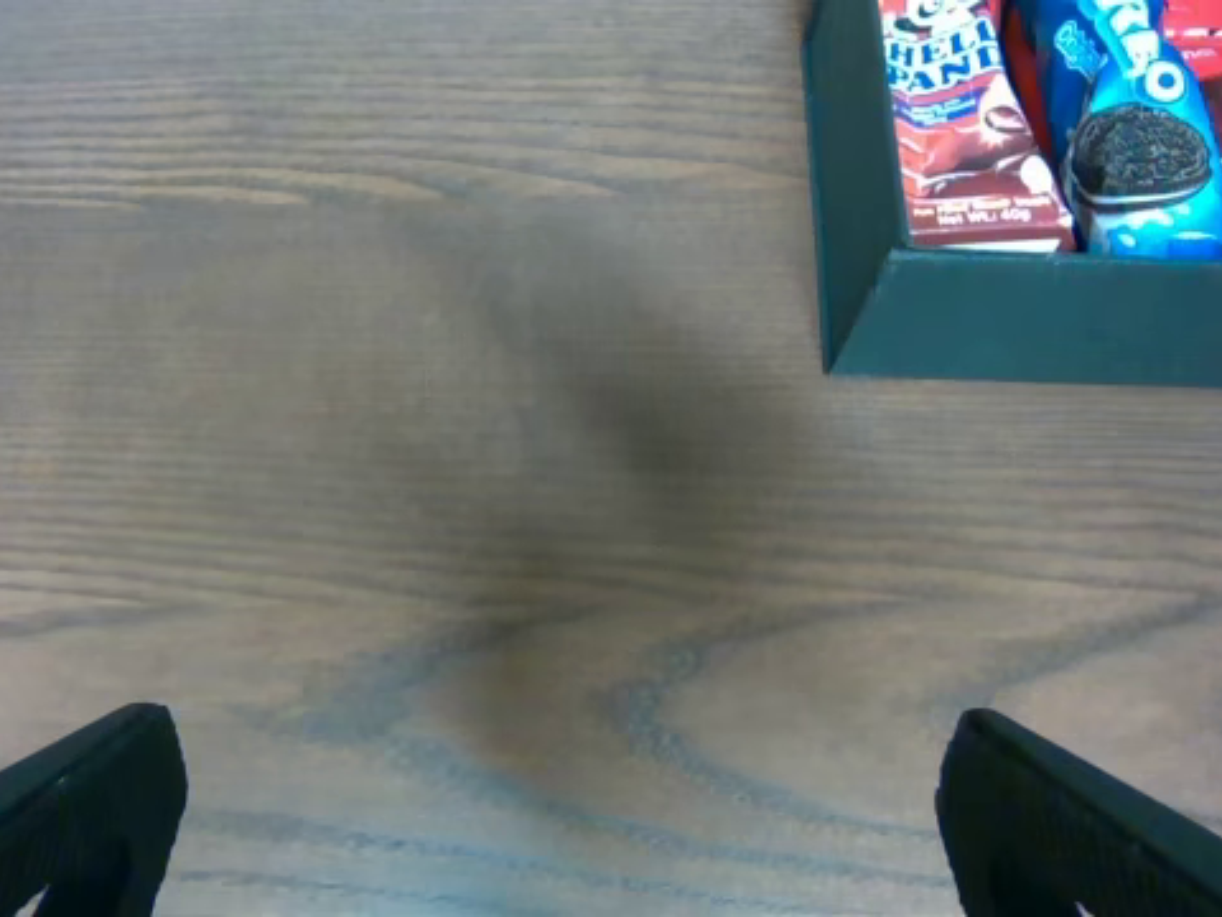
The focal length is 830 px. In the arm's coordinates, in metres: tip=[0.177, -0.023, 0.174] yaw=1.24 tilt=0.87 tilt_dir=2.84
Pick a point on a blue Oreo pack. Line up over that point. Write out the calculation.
Blue Oreo pack: pixel (1126, 110)
Going straight down, the gripper lands at: (571, 797)
Gap right in the picture ~ 0.184 m
Gap up in the picture ~ 0.208 m
Picture right, in the arm's axes = (cos(yaw), sin(yaw)) = (cos(1.24), sin(1.24)) = (0.325, 0.946)
Picture up, in the arm's axes = (-sin(yaw), cos(yaw)) = (-0.946, 0.325)
Move = gap right * picture right + gap up * picture up = 0.184 * (0.325, 0.946) + 0.208 * (-0.946, 0.325) = (-0.137, 0.242) m
New position = tip + move = (0.177, -0.023) + (-0.137, 0.242) = (0.040, 0.219) m
Distance to move = sqrt((-0.137)**2 + 0.242**2) = 0.278 m
Lined up before the move (within 0.02 m)? 0.278 >= 0.02, so no
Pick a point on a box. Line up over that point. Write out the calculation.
Box: pixel (935, 314)
Going straight down, the gripper lands at: (571, 797)
Gap right in the picture ~ 0.125 m
Gap up in the picture ~ 0.152 m
Picture right, in the arm's axes = (cos(yaw), sin(yaw)) = (cos(1.24), sin(1.24)) = (0.325, 0.946)
Picture up, in the arm's axes = (-sin(yaw), cos(yaw)) = (-0.946, 0.325)
Move = gap right * picture right + gap up * picture up = 0.125 * (0.325, 0.946) + 0.152 * (-0.946, 0.325) = (-0.103, 0.168) m
New position = tip + move = (0.177, -0.023) + (-0.103, 0.168) = (0.074, 0.145) m
Distance to move = sqrt((-0.103)**2 + 0.168**2) = 0.197 m
Lined up before the move (within 0.02 m)? 0.197 >= 0.02, so no
